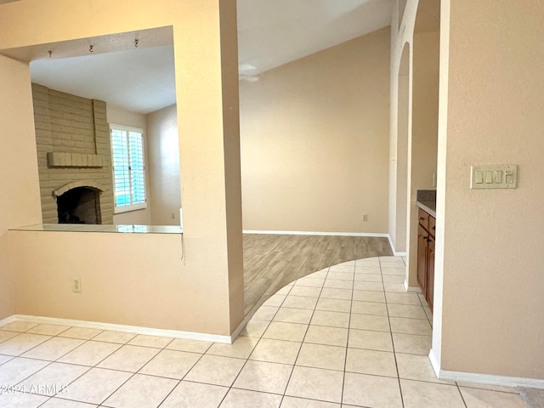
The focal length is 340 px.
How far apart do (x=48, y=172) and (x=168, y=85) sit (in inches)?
90.0

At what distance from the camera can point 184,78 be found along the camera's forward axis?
225cm

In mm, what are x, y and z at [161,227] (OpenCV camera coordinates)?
(-852, 181, 2609)

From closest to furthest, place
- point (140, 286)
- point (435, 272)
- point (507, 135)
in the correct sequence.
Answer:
1. point (507, 135)
2. point (435, 272)
3. point (140, 286)

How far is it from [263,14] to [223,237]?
3.03 metres

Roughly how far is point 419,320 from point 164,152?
5959 millimetres

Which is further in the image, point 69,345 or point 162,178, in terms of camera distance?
point 162,178

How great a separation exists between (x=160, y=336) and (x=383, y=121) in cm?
484

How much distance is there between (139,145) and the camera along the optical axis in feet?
22.9

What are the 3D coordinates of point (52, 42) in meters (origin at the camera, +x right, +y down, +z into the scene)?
(-1.62, -1.18, 2.48)

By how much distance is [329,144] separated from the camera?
597cm

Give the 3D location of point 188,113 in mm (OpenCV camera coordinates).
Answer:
(-562, -607, 2262)

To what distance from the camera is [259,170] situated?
6391 mm

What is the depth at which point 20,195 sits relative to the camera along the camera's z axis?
280cm

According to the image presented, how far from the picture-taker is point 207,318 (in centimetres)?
240

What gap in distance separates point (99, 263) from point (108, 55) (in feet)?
9.13

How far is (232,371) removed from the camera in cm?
205

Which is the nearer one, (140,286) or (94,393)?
(94,393)

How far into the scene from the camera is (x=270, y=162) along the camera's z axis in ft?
20.7

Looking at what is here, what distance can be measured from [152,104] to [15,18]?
13.4 ft

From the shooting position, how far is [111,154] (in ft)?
20.0

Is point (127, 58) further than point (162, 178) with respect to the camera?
No

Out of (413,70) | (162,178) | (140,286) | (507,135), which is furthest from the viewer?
(162,178)
